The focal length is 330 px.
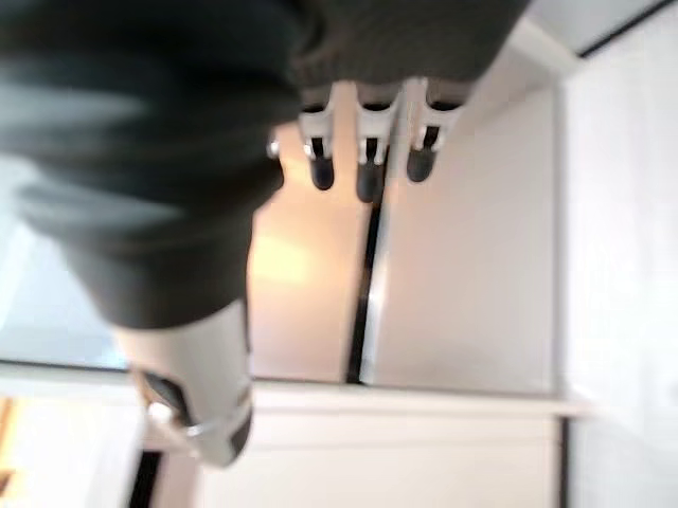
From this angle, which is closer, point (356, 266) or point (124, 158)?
point (124, 158)

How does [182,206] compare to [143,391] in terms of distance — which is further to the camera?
[143,391]

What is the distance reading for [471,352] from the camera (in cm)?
68.5

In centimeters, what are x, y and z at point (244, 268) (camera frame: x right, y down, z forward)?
(-1.9, 0.0, 8.1)

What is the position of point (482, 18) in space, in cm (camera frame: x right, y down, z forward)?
(2.9, -4.6, 6.0)

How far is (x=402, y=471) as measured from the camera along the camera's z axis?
0.53 m

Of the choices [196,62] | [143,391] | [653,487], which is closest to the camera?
[196,62]

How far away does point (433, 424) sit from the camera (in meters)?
0.56

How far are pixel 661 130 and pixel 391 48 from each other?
3.321 ft

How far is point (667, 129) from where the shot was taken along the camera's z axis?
707 millimetres

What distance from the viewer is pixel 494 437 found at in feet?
2.04

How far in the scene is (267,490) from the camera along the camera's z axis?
439mm

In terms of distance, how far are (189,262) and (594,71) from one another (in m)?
1.23

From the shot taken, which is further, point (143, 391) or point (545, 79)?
point (545, 79)

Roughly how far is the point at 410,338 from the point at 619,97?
2.651 feet

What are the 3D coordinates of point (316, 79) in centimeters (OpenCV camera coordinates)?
(-0.1, -3.9, 6.8)

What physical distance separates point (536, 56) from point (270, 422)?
1112 mm

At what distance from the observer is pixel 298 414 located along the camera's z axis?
46.4 cm

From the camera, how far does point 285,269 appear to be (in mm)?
532

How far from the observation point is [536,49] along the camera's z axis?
34.92 inches

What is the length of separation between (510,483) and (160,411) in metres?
0.76

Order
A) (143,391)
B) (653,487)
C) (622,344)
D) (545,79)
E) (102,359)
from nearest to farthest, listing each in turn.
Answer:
(143,391)
(102,359)
(653,487)
(622,344)
(545,79)

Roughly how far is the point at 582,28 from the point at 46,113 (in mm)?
1248
